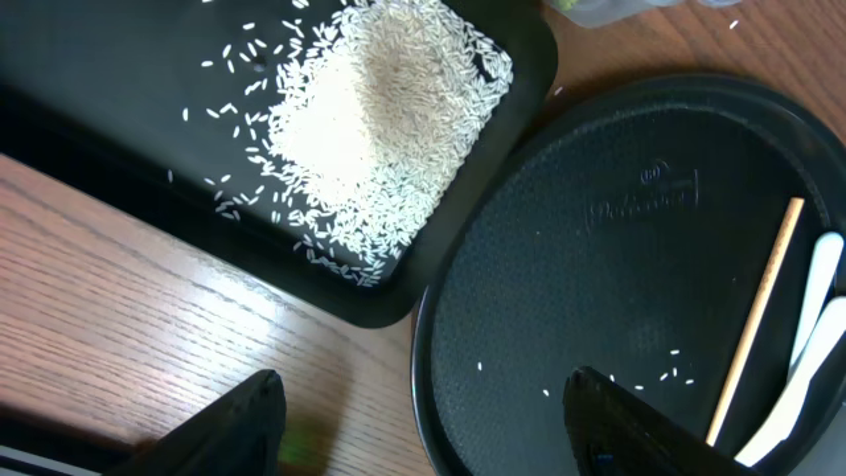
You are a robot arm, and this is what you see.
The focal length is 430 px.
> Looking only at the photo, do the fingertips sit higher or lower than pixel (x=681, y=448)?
higher
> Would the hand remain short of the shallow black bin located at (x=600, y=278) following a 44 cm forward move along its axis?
no
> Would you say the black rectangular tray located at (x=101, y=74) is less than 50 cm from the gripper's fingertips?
yes
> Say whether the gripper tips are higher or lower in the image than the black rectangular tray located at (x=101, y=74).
lower
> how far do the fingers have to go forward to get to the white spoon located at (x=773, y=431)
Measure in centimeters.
17.5 cm
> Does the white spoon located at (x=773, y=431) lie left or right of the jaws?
right
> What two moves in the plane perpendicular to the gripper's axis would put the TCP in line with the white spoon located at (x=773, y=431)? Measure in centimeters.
28.7 cm to the right, 22.4 cm down
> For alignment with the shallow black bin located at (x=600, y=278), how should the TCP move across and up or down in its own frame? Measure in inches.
4.8 in to the right, 3.3 in down
